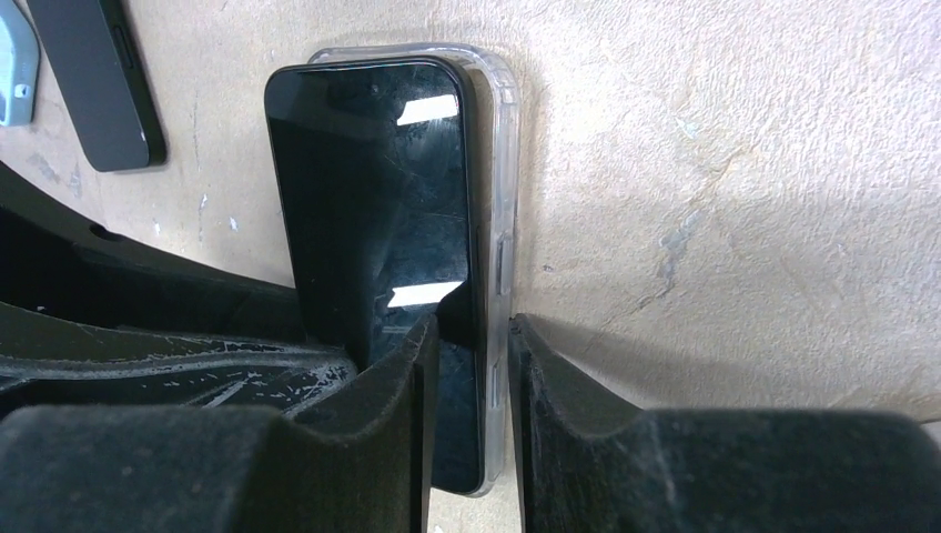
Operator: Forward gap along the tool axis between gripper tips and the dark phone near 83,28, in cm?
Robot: 14 cm
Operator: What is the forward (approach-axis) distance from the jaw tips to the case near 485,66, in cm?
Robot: 4 cm
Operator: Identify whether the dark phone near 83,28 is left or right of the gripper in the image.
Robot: Left
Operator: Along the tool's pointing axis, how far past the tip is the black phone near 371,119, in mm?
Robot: 39 mm
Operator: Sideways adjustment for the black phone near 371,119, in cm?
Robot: 3 cm to the left
